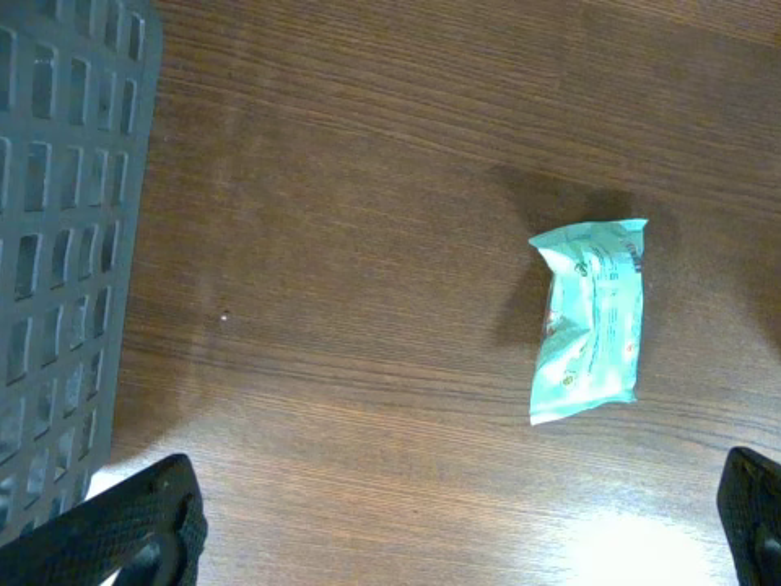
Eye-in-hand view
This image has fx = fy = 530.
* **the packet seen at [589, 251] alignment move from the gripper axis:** right 0.07 metres, down 0.04 metres
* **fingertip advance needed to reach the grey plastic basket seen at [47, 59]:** 0.16 metres
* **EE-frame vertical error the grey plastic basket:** up 0.06 metres
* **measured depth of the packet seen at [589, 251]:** 0.30 metres
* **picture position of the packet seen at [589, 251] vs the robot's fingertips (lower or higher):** higher
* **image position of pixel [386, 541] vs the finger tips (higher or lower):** lower
